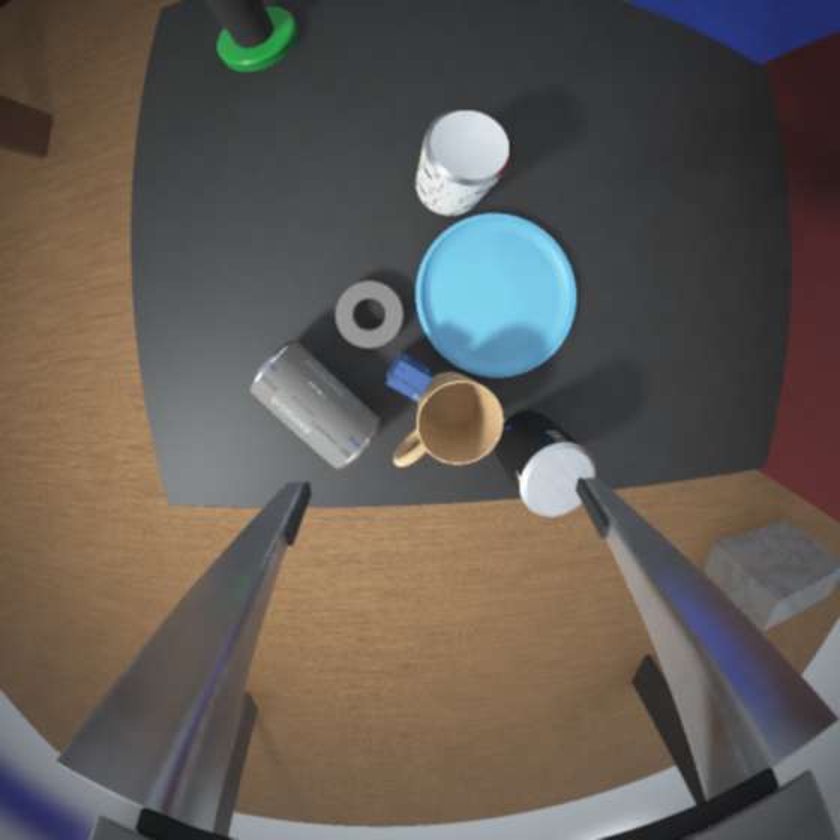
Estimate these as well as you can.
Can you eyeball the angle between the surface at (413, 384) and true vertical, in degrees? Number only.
90
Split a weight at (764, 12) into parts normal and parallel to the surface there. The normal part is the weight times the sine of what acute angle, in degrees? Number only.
0
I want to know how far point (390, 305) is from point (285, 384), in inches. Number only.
5
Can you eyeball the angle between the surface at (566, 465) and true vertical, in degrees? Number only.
90
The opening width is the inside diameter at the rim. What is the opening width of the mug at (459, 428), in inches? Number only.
3
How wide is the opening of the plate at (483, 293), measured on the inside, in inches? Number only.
6
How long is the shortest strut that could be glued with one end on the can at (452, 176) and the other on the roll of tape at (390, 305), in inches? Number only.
4
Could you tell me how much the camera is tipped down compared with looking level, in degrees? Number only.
72
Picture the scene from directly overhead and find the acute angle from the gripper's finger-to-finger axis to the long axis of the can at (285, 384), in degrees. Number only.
46
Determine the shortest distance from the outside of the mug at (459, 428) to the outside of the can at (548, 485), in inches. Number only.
1
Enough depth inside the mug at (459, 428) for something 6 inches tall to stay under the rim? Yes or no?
no
